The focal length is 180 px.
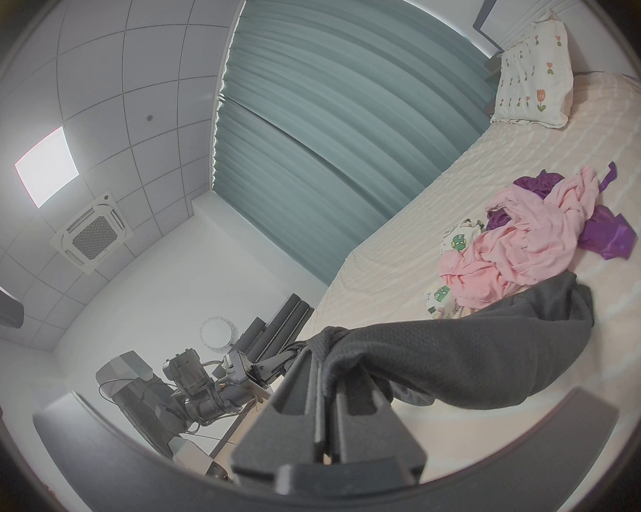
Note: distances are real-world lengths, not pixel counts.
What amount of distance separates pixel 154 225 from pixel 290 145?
8.091 ft

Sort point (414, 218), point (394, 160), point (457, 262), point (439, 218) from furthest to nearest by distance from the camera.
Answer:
point (394, 160) > point (414, 218) > point (439, 218) > point (457, 262)

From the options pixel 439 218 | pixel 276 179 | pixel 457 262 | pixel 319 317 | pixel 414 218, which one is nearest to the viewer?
pixel 457 262

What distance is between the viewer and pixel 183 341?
2.10 metres

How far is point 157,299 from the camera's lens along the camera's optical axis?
7.095ft

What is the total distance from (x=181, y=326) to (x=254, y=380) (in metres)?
2.87

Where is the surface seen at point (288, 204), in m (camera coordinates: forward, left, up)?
(2.342, 0.422, 0.678)

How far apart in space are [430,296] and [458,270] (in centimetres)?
9.8

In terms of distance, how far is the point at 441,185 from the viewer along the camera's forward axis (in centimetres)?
88.8

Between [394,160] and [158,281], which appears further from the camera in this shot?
[158,281]

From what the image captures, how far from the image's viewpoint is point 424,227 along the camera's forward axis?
30.10 inches

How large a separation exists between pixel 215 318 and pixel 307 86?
10.126 ft

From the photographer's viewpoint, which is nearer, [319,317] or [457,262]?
[457,262]

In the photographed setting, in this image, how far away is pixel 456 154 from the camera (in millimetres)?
1091

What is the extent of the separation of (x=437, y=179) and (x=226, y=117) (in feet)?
8.21

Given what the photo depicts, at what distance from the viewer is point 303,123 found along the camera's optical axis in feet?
4.97

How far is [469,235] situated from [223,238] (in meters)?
3.22

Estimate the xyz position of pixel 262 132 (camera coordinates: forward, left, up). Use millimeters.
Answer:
(1764, 661, 1406)

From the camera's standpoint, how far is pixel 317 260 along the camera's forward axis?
281.9 cm

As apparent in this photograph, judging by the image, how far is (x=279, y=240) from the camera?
2970mm

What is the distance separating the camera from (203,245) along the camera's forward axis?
2814 mm

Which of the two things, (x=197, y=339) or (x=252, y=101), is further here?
(x=197, y=339)

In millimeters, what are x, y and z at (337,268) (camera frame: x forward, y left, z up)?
(2720, -256, -190)
